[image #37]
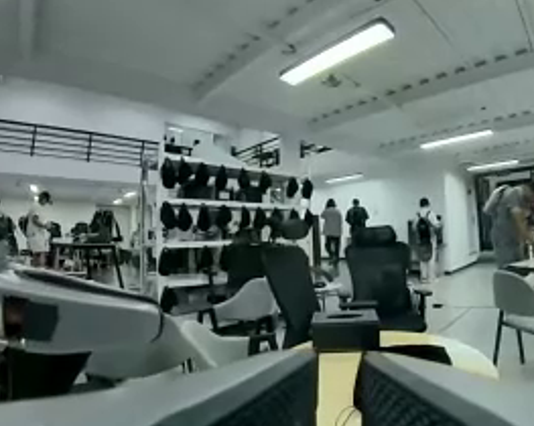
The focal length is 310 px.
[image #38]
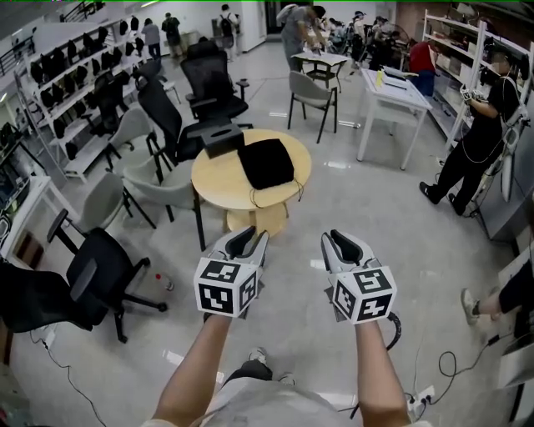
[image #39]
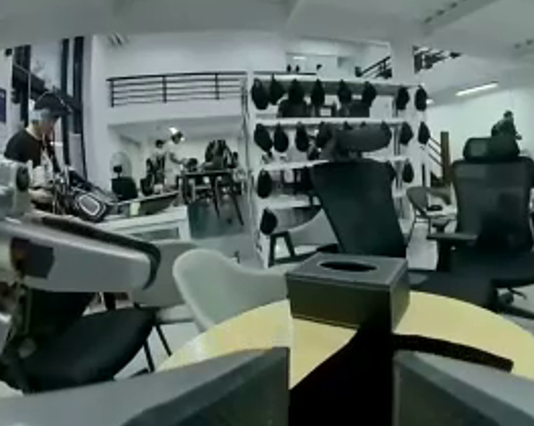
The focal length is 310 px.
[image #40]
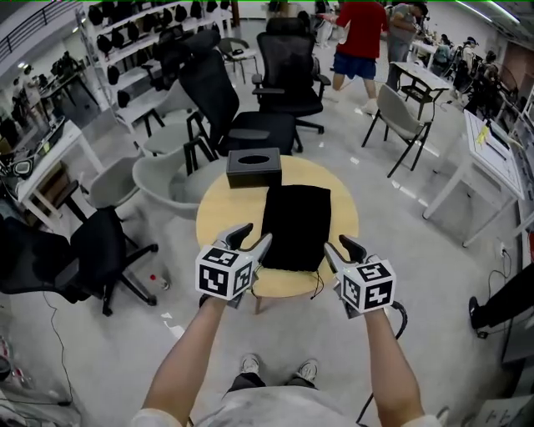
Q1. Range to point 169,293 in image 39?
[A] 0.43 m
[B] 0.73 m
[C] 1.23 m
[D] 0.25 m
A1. [C] 1.23 m

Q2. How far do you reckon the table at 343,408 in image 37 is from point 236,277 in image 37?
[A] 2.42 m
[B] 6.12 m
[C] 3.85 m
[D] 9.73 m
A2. [A] 2.42 m

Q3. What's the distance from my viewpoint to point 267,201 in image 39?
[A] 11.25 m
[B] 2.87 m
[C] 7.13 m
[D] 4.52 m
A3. [B] 2.87 m

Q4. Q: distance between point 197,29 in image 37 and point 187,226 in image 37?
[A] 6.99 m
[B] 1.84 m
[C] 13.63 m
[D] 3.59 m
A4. [B] 1.84 m

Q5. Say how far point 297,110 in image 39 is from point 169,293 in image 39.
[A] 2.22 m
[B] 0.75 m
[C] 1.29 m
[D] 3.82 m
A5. [A] 2.22 m

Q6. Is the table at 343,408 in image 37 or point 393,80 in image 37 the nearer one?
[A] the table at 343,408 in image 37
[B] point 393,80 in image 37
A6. [A] the table at 343,408 in image 37

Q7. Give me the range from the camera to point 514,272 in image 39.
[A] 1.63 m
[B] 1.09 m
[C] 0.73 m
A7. [B] 1.09 m

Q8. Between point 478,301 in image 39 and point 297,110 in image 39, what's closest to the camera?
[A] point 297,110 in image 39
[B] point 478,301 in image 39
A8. [B] point 478,301 in image 39

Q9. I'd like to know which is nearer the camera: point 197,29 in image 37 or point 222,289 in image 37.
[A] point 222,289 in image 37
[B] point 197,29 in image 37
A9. [B] point 197,29 in image 37

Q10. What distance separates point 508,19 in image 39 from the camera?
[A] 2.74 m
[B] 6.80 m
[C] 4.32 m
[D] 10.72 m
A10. [A] 2.74 m

